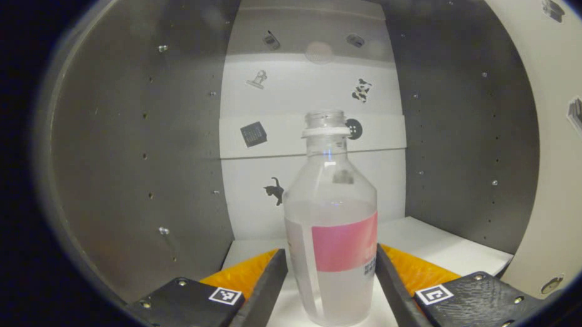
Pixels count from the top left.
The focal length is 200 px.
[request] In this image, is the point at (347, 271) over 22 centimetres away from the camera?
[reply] nope
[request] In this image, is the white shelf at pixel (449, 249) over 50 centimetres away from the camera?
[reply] nope
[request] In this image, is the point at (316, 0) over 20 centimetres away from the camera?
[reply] yep
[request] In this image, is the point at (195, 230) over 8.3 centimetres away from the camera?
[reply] yep
